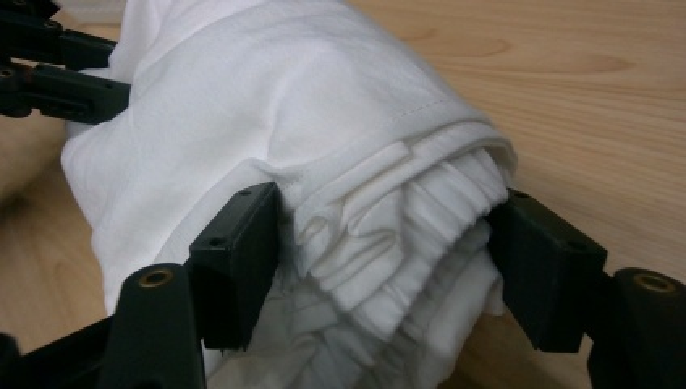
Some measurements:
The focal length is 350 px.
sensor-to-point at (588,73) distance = 15.5 cm
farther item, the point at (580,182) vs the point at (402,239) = The point at (580,182)
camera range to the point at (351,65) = 9.9 cm
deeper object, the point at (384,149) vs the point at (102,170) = The point at (102,170)
